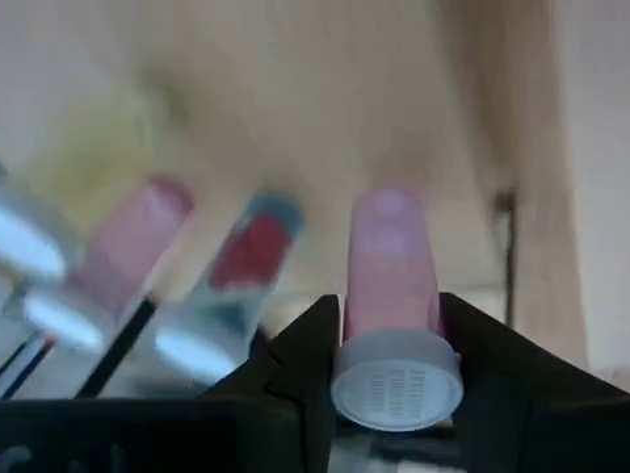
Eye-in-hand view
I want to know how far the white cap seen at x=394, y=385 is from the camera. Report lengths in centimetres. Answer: 7.9cm.
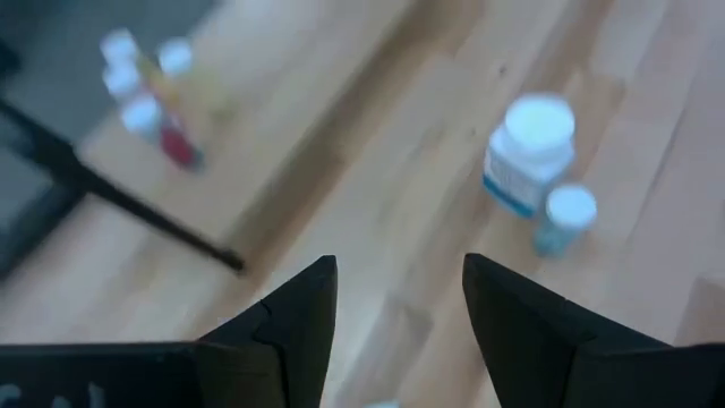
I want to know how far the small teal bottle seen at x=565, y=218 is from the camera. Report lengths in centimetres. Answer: 21.3cm.
